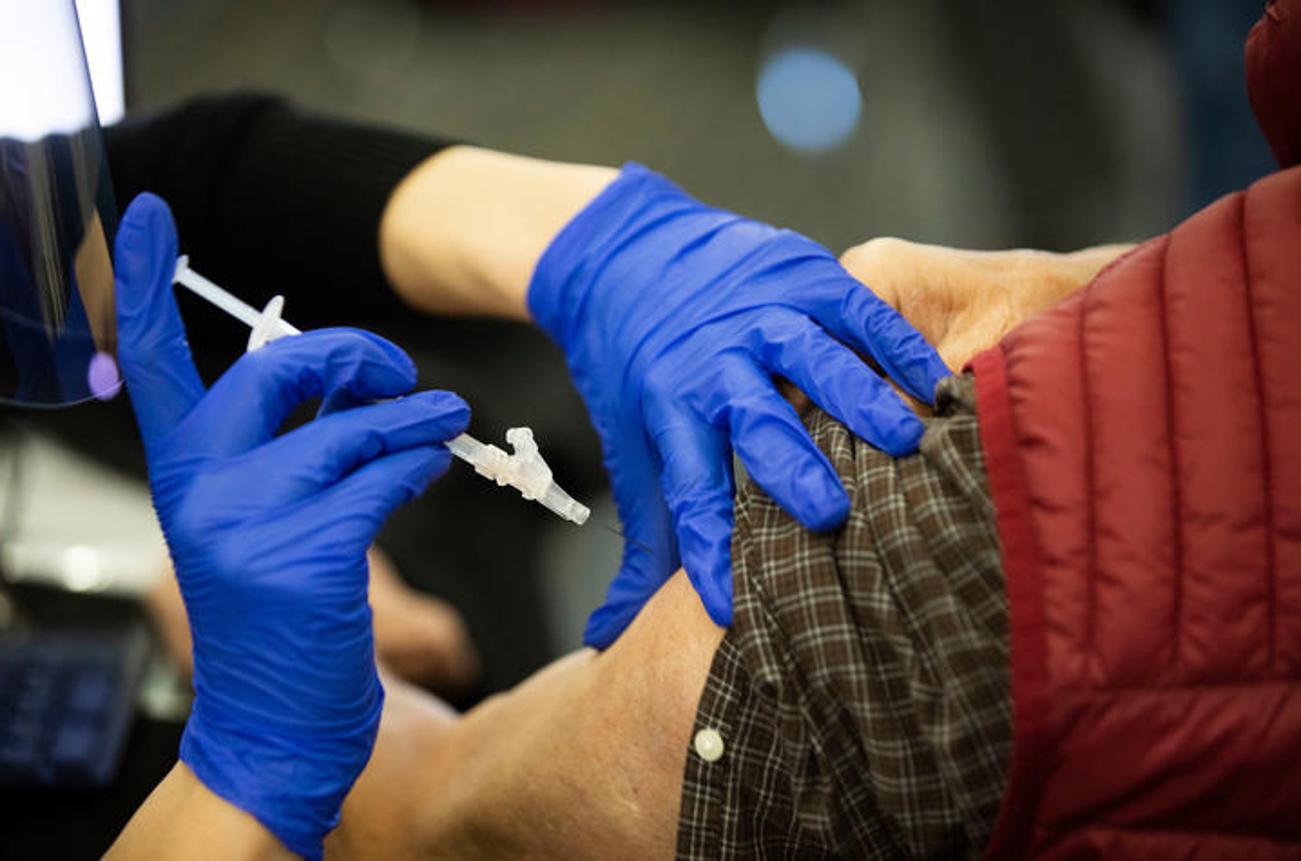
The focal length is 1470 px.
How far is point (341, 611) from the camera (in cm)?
40.2
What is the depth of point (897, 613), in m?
0.392
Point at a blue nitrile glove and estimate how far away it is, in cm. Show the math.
Position in the image: (711, 372)
Endpoints: (660, 176), (729, 622)
Apparent span = √((729 - 660)² + (622 - 176)²) = 451 px
Physical span ≈ 14.5 cm
Depth = focal length · physical span / apparent span = 1470 · 14.5 / 451 = 47.3 cm
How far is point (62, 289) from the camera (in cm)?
41.0
